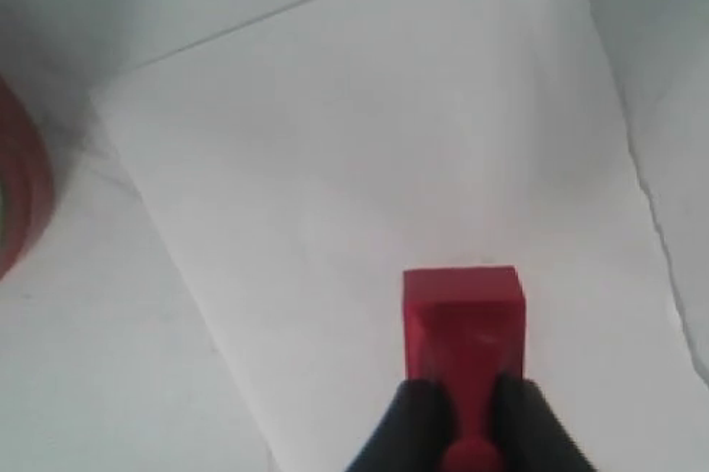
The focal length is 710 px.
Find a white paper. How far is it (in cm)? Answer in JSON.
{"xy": [423, 116], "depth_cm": 15.8}
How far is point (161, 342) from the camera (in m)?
0.163
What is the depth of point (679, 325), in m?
0.176
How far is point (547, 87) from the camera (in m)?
0.160
